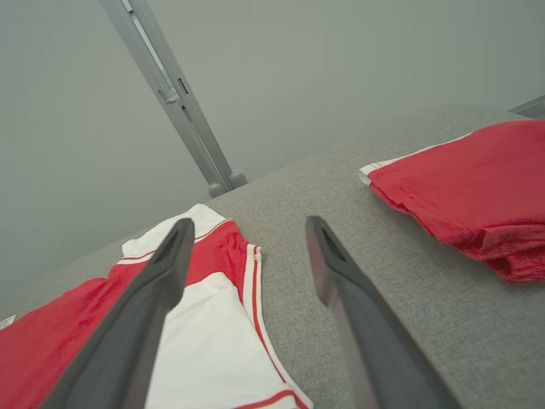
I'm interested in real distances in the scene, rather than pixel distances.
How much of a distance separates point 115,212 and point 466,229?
0.684 m

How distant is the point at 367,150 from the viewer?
37.8cm

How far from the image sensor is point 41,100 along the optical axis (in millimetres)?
471

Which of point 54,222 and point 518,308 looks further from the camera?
point 54,222

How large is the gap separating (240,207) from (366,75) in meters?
0.455

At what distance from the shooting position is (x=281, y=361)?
0.196 meters

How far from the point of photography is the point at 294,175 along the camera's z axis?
0.393 metres

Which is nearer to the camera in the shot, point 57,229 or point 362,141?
point 362,141

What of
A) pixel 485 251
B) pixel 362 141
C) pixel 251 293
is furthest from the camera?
pixel 362 141

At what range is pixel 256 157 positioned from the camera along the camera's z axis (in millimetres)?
690

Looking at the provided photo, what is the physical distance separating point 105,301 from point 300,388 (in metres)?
0.237

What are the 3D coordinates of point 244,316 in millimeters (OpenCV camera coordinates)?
(-23, 90, 224)

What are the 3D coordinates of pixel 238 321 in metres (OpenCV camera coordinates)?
(-0.027, 0.093, 0.220)

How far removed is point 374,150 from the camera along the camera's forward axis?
0.373 metres

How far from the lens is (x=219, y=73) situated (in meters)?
0.566

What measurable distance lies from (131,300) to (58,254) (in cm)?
80.8

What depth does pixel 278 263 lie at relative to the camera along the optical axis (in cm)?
26.4
